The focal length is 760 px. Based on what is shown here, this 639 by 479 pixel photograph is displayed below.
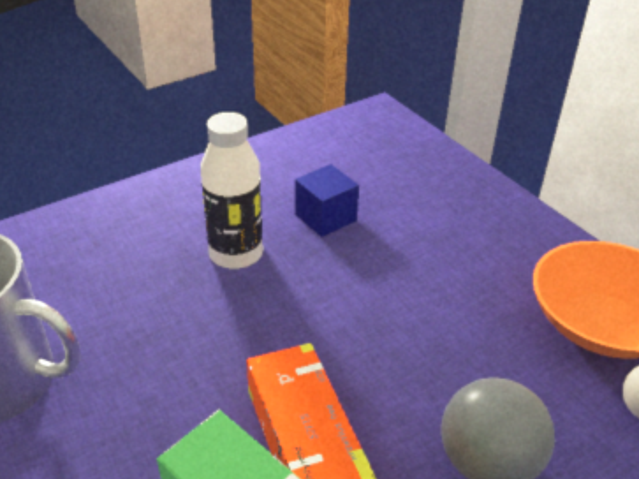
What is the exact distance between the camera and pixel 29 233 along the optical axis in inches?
26.09

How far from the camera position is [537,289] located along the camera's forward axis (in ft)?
1.874

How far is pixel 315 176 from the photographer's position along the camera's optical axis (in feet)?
2.188

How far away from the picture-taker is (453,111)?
2.038m

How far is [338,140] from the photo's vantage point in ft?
2.582

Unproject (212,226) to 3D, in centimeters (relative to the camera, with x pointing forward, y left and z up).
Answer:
(61.1, 8.8, 1.1)

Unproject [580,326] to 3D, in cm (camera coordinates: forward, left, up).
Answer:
(58.7, -19.5, -6.6)

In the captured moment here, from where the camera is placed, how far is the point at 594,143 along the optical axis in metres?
1.073

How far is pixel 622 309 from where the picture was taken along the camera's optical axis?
60.2cm

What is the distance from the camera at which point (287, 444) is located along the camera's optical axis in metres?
0.459

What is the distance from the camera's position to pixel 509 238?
67.1 centimetres
